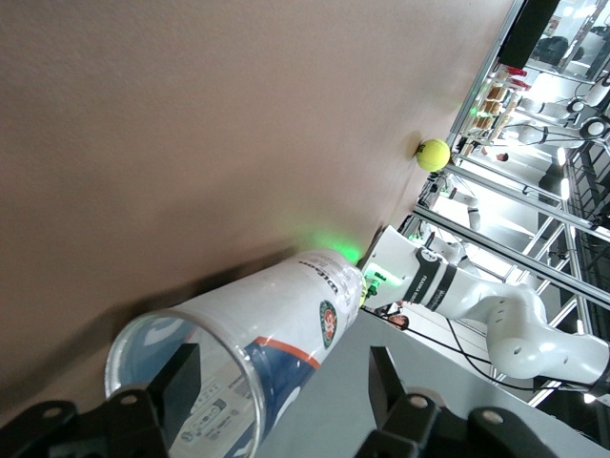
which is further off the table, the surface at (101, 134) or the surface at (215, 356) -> It's the surface at (215, 356).
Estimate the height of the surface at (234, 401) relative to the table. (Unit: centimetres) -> It's 4.8cm up.
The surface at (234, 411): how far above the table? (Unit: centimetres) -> Its height is 5.2cm.
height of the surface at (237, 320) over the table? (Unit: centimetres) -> It's 4.1cm up.
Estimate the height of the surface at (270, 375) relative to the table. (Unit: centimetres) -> It's 6.5cm up.
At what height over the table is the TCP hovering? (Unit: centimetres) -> I'd estimate 6.7cm.
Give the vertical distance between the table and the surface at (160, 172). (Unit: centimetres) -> It's 0.0cm up.
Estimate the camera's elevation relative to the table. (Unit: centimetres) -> It's 9.3cm up.
